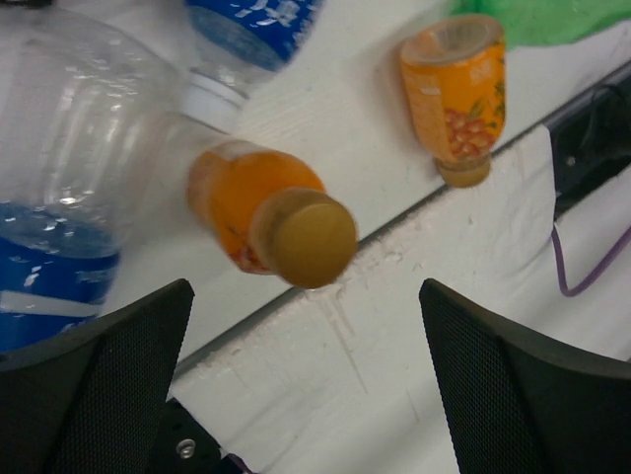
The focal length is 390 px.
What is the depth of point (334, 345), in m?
0.330
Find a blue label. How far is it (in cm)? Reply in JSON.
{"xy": [263, 32], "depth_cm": 17.5}
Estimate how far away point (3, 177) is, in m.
0.158
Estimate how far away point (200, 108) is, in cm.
18.8
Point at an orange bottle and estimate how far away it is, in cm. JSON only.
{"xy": [270, 211], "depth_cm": 15.6}
